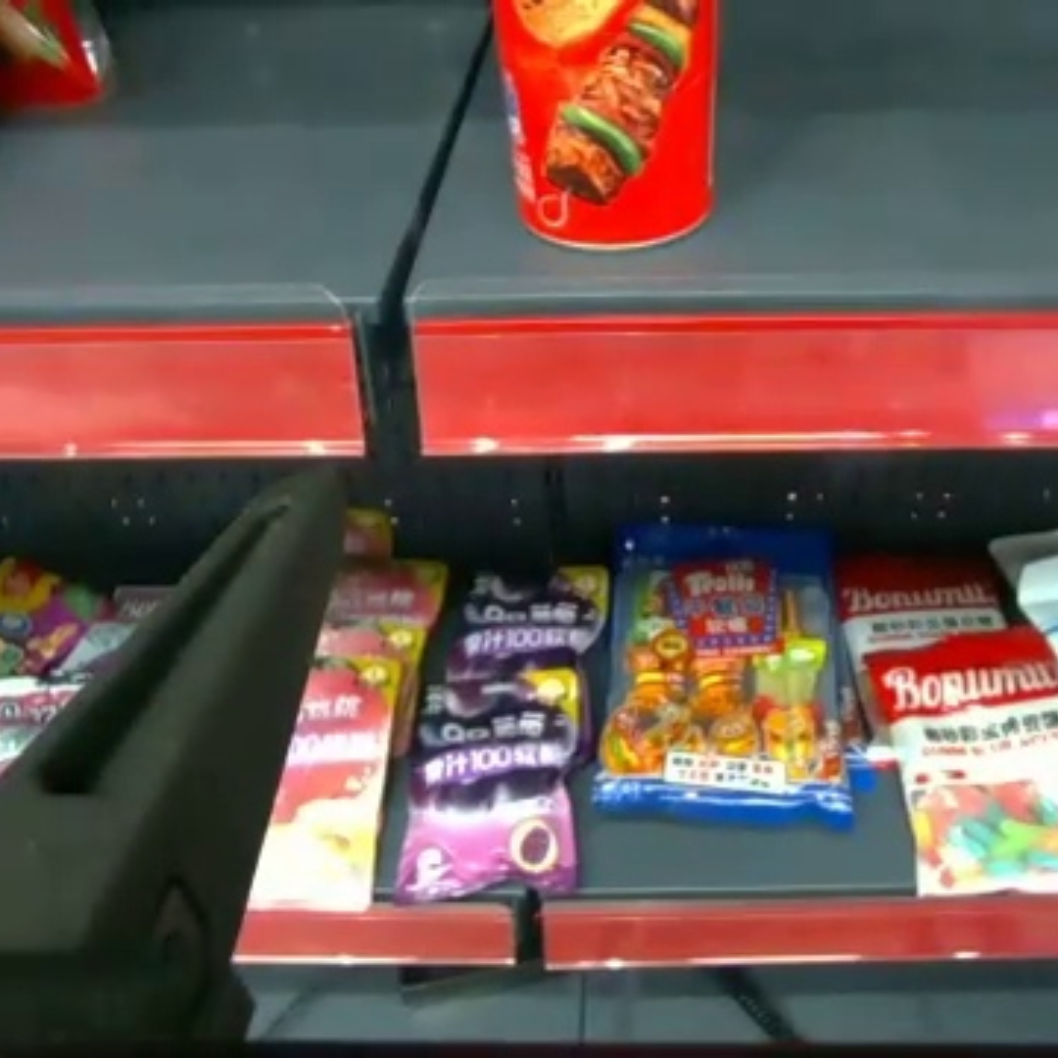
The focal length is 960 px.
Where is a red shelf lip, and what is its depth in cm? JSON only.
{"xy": [977, 374], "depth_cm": 32.3}
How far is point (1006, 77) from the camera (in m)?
0.426
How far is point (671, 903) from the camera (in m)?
0.564
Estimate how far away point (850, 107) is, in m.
0.408
